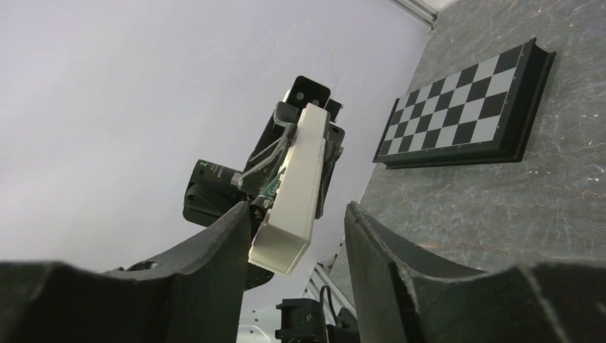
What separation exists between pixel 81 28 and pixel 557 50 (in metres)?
0.851

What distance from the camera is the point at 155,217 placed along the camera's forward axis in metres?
0.699

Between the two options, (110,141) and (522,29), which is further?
(110,141)

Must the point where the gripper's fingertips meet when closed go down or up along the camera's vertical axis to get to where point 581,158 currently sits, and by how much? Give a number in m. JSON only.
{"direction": "up", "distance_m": 0.031}

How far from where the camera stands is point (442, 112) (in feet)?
1.672

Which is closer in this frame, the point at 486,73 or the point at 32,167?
the point at 486,73

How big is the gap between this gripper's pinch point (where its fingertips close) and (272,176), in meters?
0.081

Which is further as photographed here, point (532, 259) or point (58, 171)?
point (58, 171)

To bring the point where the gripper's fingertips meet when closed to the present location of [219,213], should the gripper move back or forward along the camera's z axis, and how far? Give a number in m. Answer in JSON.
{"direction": "forward", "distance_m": 0.175}

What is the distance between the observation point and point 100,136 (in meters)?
0.664

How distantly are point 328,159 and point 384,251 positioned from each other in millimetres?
125

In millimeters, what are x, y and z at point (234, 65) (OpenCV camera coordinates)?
(-157, -252, 725)

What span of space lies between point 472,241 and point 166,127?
2.082ft

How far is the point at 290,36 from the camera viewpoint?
752 millimetres

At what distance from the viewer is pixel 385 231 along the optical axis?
0.105 metres

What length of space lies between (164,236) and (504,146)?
0.676 m

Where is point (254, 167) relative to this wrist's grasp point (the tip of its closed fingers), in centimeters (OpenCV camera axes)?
(-3.3, -2.0, 8.2)

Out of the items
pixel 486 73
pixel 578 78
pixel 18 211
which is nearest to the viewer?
pixel 578 78

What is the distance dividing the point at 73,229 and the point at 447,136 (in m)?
0.760

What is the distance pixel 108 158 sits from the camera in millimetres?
670

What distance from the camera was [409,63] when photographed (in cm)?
82.9

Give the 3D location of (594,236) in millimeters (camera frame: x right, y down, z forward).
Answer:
(267, 58, 279)

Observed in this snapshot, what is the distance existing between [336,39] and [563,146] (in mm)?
574

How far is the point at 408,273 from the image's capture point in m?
0.066

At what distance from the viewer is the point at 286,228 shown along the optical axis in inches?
5.48

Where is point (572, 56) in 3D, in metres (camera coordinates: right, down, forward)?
(0.331, -0.141, 0.374)

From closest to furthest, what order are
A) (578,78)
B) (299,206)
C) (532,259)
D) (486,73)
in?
(299,206) → (532,259) → (578,78) → (486,73)
